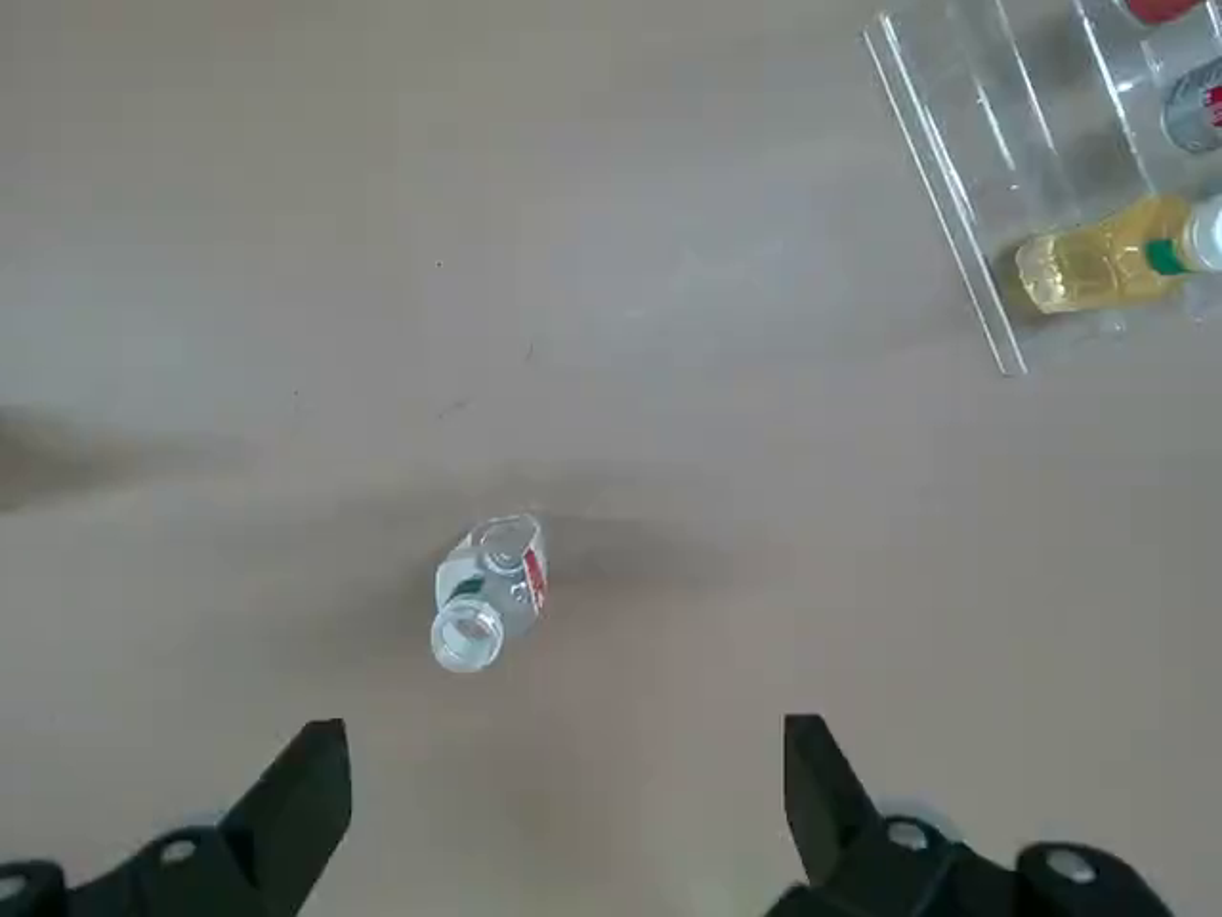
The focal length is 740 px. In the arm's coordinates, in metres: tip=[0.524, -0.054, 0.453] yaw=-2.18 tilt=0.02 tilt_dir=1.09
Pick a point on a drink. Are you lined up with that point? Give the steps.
Drink: pixel (487, 593)
Where the gripper would land: (617, 463)
Offset right in the image ≈ -0.076 m
Offset up in the image ≈ -0.059 m
Image right, in the arm's axes = (cos(yaw), sin(yaw)) = (cos(-2.18), sin(-2.18)) = (-0.572, -0.820)
Image up, in the arm's axes = (-sin(yaw), cos(yaw)) = (0.820, -0.572)
Move = offset right × image right + offset up × image up = -0.076 × (-0.572, -0.820) + (-0.059) × (0.820, -0.572) = (-0.005, 0.096) m
Goal = tip + move = (0.524, -0.054) + (-0.005, 0.096) = (0.519, 0.042) m
Length of the move = √((-0.005)² + 0.096²) = 0.096 m
Lined up (within 0.02 m)? 0.096 ≥ 0.02, so no
